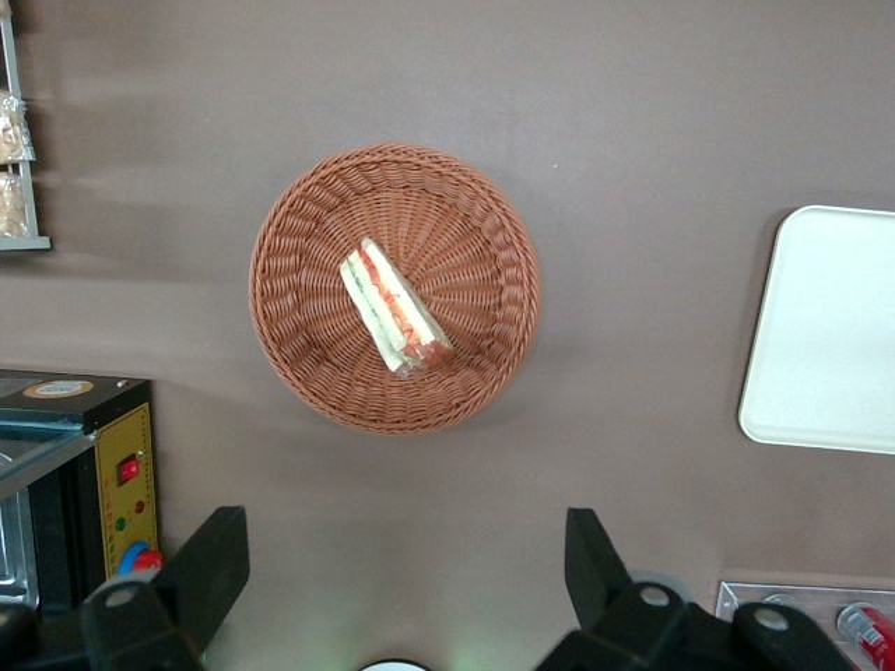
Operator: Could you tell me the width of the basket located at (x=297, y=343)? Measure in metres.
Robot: From the image, the width of the basket located at (x=297, y=343) is estimated at 0.292 metres.
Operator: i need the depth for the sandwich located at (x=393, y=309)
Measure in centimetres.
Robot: The distance between the lens and the sandwich located at (x=393, y=309) is 50.5 centimetres.
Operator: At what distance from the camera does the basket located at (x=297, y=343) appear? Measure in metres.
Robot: Along the camera's viewing axis, the basket located at (x=297, y=343) is 0.588 metres out.
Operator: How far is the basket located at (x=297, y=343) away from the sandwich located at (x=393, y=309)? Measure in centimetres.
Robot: A straight line from the basket located at (x=297, y=343) to the sandwich located at (x=393, y=309) would be 14.4 centimetres long.
